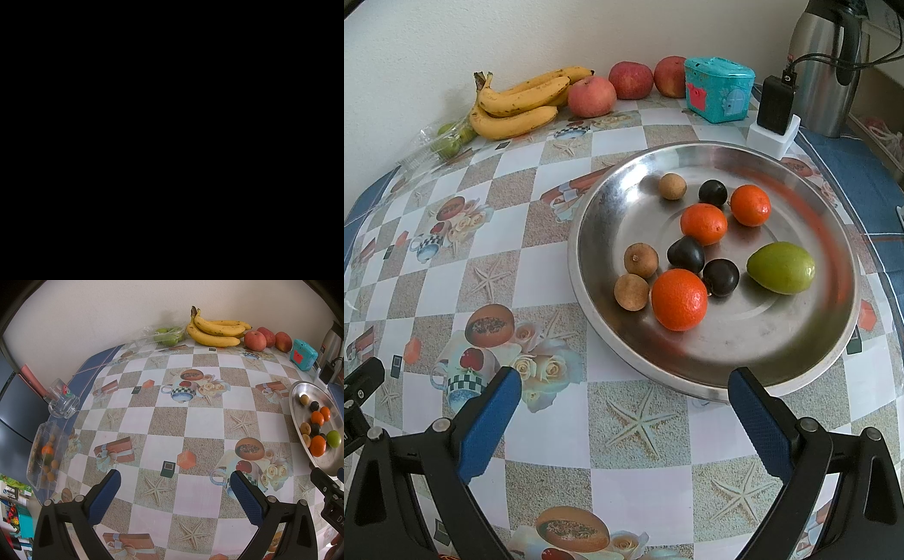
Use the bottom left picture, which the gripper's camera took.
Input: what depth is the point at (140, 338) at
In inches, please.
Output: Somewhere near 13.8 in.
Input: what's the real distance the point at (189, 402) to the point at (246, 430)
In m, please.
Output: About 0.117 m, straight-line.
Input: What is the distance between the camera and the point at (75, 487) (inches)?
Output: 8.3 in.
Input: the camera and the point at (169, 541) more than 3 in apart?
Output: Yes
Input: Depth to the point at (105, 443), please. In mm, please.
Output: Its depth is about 244 mm.
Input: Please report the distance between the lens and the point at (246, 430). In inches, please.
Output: Estimated at 7.9 in.
